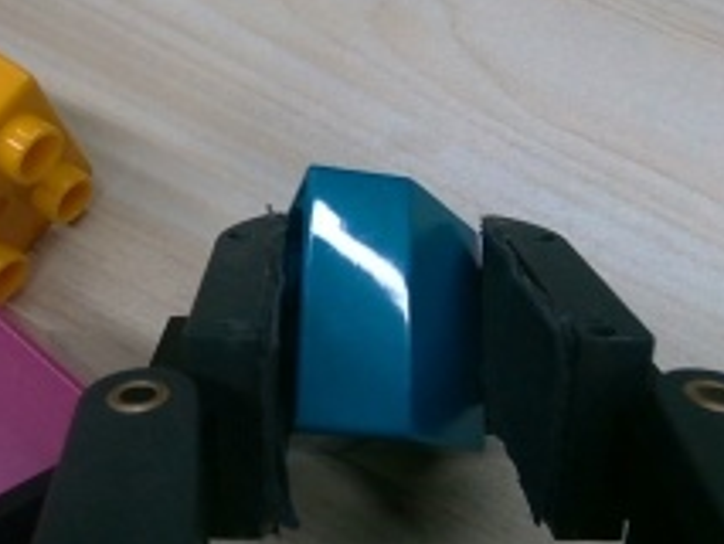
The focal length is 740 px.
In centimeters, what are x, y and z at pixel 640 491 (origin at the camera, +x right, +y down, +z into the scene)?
(2.5, 2.0, 7.0)

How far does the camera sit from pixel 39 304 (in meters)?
0.12

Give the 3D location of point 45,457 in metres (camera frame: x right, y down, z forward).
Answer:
(-0.034, 0.020, 0.078)

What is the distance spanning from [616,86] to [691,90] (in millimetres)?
14

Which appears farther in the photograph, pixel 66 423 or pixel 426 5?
pixel 426 5

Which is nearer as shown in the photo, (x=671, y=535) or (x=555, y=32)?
(x=671, y=535)

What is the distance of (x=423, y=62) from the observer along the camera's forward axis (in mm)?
137

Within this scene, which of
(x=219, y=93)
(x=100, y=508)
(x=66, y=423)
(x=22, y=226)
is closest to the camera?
(x=100, y=508)

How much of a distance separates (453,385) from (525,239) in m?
0.02

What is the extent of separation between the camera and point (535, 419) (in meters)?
0.08

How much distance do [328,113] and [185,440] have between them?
3.31 inches

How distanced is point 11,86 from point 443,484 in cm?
8.5

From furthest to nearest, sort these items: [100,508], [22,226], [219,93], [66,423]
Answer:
[219,93], [22,226], [66,423], [100,508]

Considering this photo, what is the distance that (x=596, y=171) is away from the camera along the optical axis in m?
0.13

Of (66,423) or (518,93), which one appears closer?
(66,423)

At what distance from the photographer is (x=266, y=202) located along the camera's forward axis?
127mm

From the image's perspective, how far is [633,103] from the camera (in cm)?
13.7

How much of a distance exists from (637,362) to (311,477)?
0.196 ft

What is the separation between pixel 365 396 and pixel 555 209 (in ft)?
0.21

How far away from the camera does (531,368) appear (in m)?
0.08

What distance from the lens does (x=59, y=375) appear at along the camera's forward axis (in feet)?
0.27

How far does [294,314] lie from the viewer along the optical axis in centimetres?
8.5

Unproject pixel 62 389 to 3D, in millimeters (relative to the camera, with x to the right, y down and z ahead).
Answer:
(-34, 13, 82)
